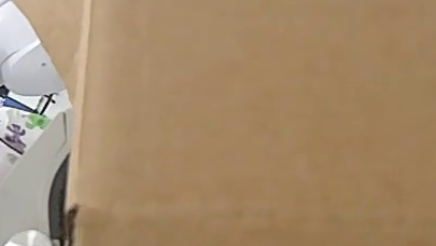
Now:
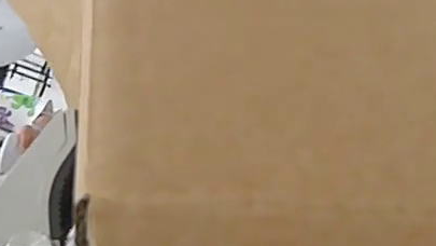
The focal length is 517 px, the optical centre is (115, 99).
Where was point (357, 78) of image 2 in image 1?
moved
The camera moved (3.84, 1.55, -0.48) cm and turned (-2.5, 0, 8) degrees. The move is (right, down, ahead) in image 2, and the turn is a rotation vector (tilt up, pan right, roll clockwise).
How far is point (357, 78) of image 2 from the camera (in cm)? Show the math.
Same point in image 1: it moved, so can't triangulate
Depth: about 8.6 cm
